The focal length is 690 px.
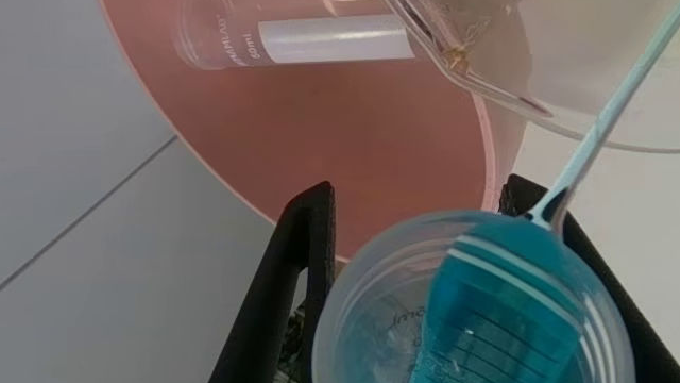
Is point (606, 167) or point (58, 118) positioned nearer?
point (606, 167)

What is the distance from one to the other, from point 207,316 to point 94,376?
12.8 cm

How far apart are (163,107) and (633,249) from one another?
0.196 metres

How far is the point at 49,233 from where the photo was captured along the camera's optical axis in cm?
37.5

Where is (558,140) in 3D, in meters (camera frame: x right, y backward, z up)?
(0.086, -0.268, 0.020)

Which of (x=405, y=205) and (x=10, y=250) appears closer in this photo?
(x=405, y=205)

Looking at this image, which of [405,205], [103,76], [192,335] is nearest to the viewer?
[405,205]

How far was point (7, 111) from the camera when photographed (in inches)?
12.27

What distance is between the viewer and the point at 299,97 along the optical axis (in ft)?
0.903

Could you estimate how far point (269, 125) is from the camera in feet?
0.894

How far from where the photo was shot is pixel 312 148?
0.272 metres

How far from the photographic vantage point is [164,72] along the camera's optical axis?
25.7cm

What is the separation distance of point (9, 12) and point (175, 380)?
0.406m

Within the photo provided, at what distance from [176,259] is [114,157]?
0.446 ft

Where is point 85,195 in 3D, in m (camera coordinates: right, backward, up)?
(-0.140, -0.385, -0.003)

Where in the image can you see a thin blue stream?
(649, 53)

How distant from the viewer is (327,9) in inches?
8.43

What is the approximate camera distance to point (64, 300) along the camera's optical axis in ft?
1.362
